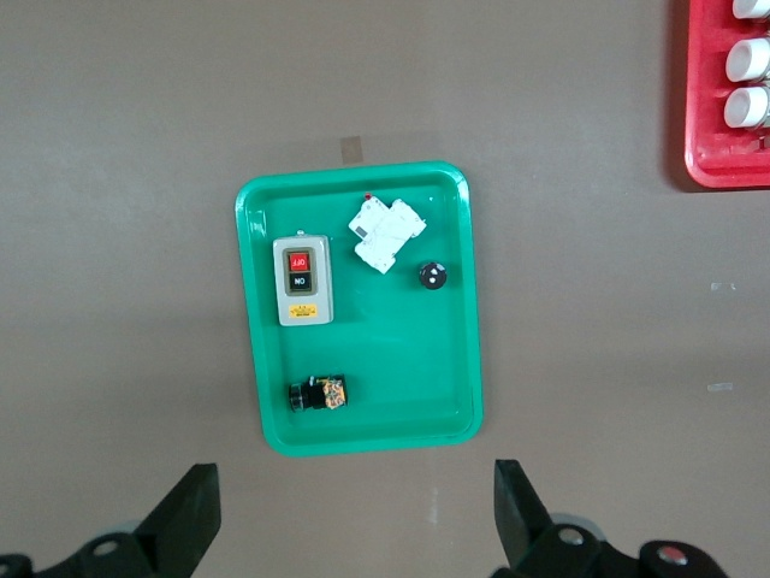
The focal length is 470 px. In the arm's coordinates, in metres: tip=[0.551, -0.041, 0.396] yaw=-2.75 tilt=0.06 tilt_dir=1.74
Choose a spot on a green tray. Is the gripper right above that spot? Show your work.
Green tray: pixel (402, 340)
Spot straight below the gripper: (384, 297)
Offset right in the picture: about 0.020 m
Offset up in the picture: about -0.053 m
Picture right, in the arm's axes = (cos(yaw), sin(yaw)) = (cos(-2.75), sin(-2.75)) = (-0.924, -0.382)
Picture up, in the arm's axes = (-sin(yaw), cos(yaw)) = (0.382, -0.924)
Move = offset right * picture right + offset up * picture up = 0.020 * (-0.924, -0.382) + (-0.053) * (0.382, -0.924) = (-0.039, 0.041) m
Goal = tip + move = (0.551, -0.041) + (-0.039, 0.041) = (0.512, 0.000) m
Length of the move = sqrt((-0.039)^2 + 0.041^2) = 0.057 m
Lined up (within 0.02 m)? 0.057 >= 0.02, so no
